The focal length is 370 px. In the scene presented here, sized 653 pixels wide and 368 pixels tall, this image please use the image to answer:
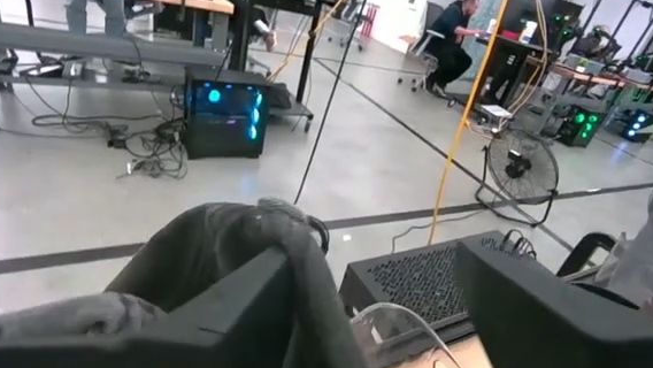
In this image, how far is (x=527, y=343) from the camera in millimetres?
71

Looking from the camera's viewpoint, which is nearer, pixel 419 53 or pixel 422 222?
pixel 422 222

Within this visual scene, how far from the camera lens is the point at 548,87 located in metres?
4.037

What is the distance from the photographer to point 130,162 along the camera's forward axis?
6.759ft

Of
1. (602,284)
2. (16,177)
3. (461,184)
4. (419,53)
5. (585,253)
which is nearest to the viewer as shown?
(602,284)

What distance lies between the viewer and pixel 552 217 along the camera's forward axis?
264.4cm

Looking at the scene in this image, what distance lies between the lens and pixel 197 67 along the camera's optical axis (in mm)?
2189

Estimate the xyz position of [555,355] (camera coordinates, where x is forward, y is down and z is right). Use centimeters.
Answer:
(6.3, 3.0, 4.0)

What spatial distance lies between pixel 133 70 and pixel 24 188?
0.987m

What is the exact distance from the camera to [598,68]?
166.48 inches

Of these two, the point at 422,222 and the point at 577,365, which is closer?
the point at 577,365

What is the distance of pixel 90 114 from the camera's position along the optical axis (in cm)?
238.3

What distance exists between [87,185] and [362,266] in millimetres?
1553

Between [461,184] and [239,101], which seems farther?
[461,184]

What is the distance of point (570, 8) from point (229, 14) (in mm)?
3667

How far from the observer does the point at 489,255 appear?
89mm

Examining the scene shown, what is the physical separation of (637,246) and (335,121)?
2.916 meters

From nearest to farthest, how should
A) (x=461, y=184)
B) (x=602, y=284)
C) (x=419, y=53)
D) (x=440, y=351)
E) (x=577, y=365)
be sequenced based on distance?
(x=577, y=365) → (x=440, y=351) → (x=602, y=284) → (x=461, y=184) → (x=419, y=53)

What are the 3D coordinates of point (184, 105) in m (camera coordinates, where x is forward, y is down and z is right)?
(2.164, -0.453, -0.817)

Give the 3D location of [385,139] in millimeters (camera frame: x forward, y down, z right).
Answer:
(3225, -384, 515)

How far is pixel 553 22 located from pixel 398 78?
6.061ft

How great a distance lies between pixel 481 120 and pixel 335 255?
3095 millimetres

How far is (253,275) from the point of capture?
0.082m
